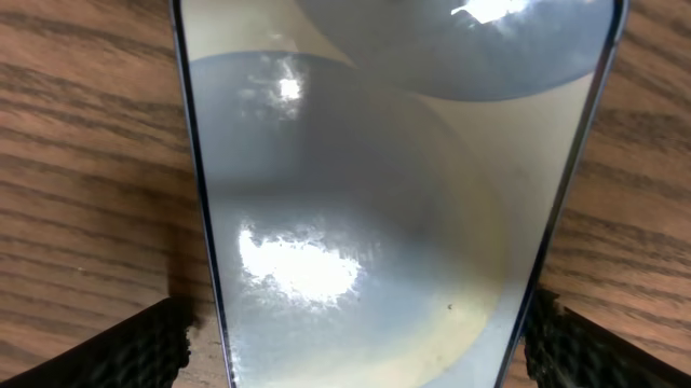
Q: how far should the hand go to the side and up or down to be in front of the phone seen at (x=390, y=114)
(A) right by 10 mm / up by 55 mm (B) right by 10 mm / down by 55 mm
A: (A) right by 10 mm / up by 55 mm
